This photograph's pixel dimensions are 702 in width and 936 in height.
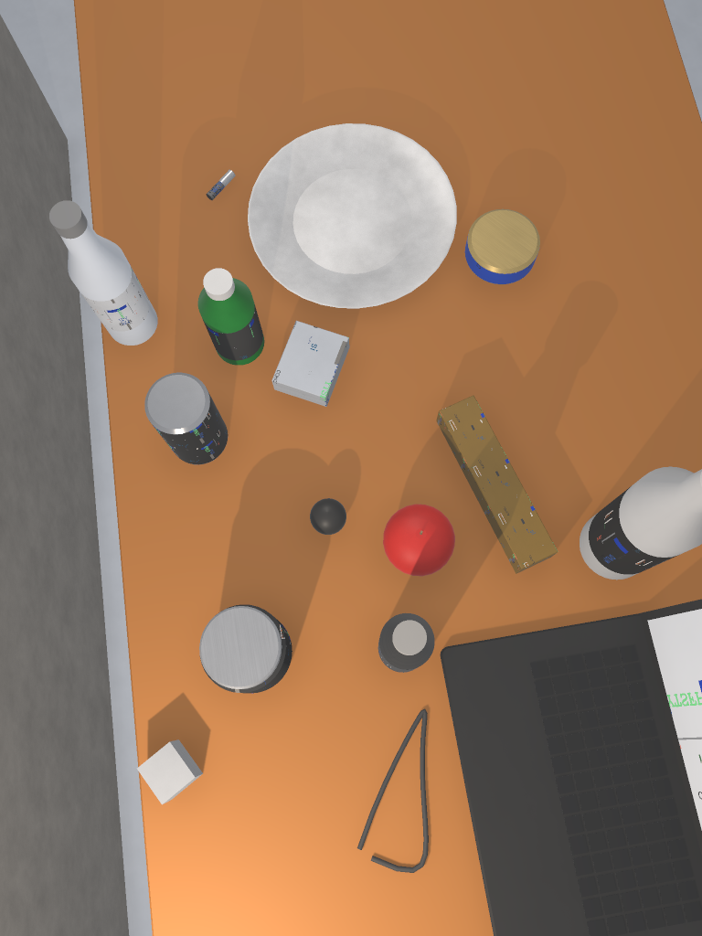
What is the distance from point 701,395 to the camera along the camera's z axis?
3.149 feet

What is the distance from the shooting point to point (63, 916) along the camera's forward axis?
1305 mm

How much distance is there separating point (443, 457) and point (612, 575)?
222 mm

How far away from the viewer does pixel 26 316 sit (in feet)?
5.151

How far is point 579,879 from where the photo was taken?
2.681ft

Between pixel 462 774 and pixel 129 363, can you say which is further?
pixel 129 363

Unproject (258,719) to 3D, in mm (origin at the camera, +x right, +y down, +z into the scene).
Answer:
(-97, 263, 875)

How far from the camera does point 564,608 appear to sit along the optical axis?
0.899 m

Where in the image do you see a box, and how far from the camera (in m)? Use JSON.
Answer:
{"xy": [495, 484], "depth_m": 0.899}

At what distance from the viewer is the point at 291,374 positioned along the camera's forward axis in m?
0.943

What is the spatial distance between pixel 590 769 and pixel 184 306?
2.243 ft

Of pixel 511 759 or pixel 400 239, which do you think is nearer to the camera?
pixel 511 759

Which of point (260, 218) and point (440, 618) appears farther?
point (260, 218)

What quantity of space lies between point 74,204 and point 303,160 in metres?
0.354

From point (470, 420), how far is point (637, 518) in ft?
0.796

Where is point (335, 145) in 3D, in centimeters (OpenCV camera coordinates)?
(-2.0, -40.1, 104.1)

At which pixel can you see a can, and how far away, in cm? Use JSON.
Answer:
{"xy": [186, 418], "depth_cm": 83.5}

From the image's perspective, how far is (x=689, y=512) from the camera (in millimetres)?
684

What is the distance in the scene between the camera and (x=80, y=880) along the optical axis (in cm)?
140.0
